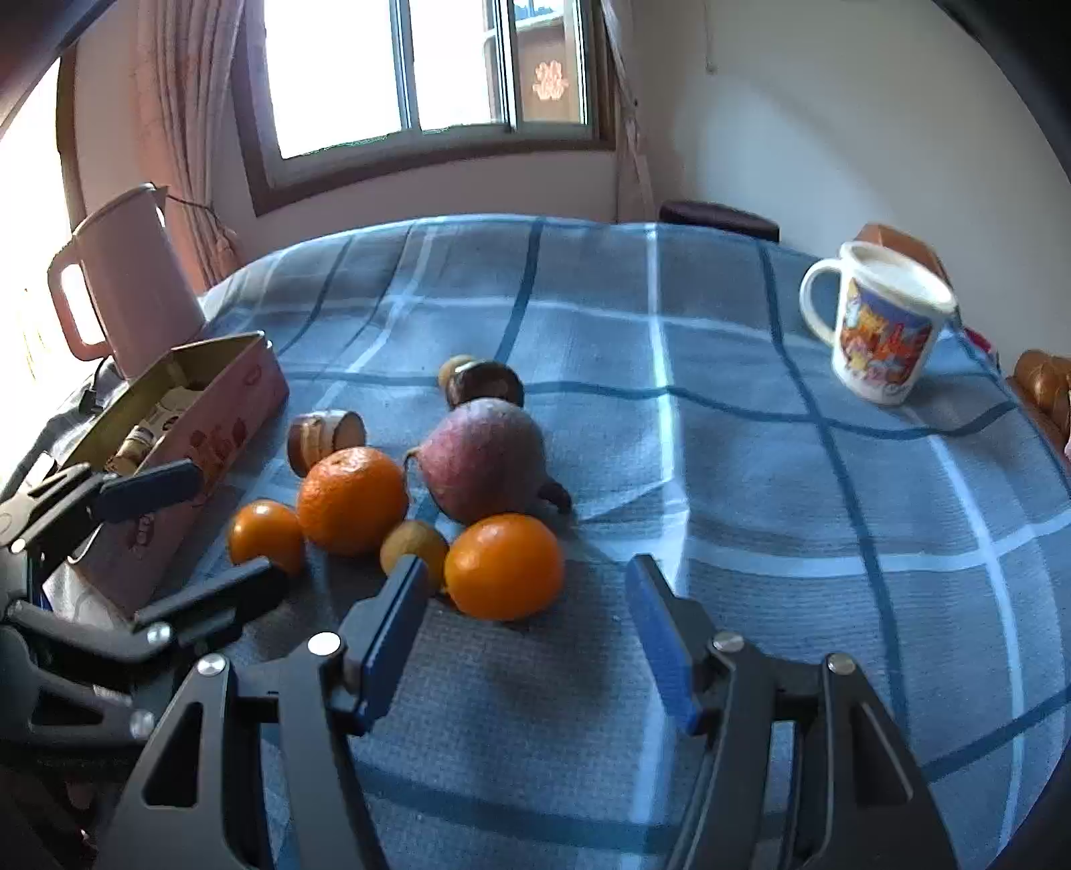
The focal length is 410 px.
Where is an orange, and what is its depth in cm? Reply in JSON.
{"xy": [504, 566], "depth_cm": 12.0}
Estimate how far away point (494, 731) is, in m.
0.11
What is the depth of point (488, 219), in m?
0.35
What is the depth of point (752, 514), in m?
0.16
